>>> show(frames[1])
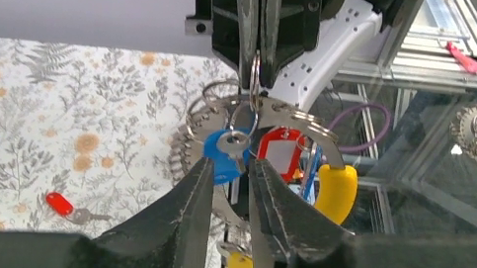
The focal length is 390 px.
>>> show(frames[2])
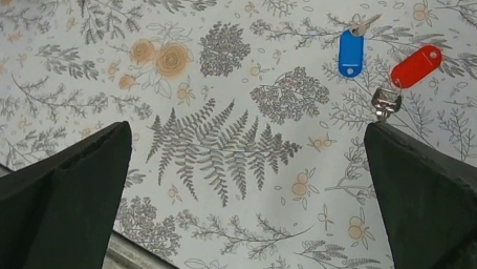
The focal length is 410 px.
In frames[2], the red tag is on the right.
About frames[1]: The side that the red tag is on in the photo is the left.
